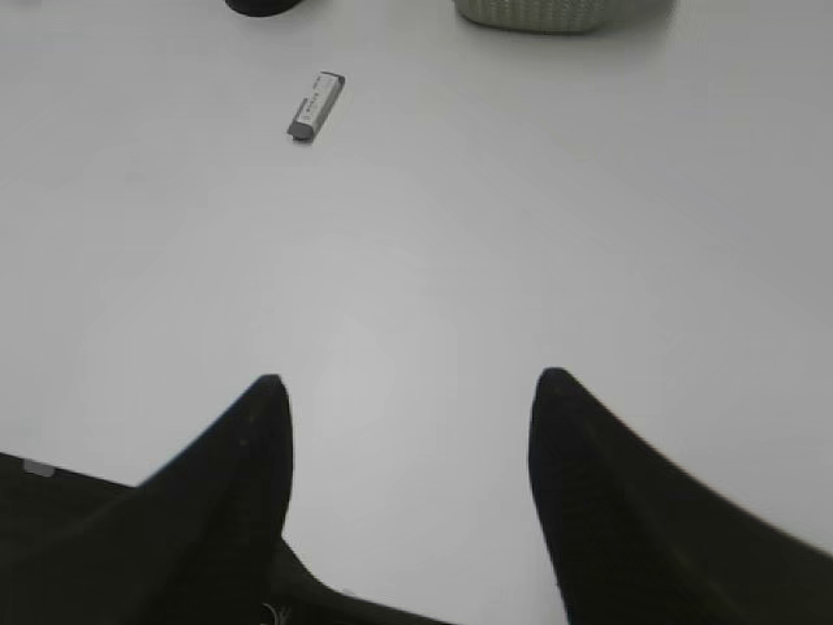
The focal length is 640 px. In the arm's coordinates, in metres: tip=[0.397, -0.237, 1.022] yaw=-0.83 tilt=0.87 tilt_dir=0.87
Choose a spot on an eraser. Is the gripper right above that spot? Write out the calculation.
Eraser: at (315, 106)
Where the gripper would land: (472, 525)
Error right in the image ~ -0.096 m
Error up in the image ~ 0.277 m
Image right, in the arm's axes = (cos(yaw), sin(yaw)) = (cos(-0.83), sin(-0.83)) = (0.675, -0.738)
Image up, in the arm's axes = (-sin(yaw), cos(yaw)) = (0.738, 0.675)
Move = error right * image right + error up * image up = -0.096 * (0.675, -0.738) + 0.277 * (0.738, 0.675) = (0.140, 0.258) m
Goal = tip + move = (0.397, -0.237) + (0.140, 0.258) = (0.537, 0.021) m
Distance to move = sqrt(0.140**2 + 0.258**2) = 0.294 m
Lined up (within 0.02 m)? 0.294 >= 0.02, so no
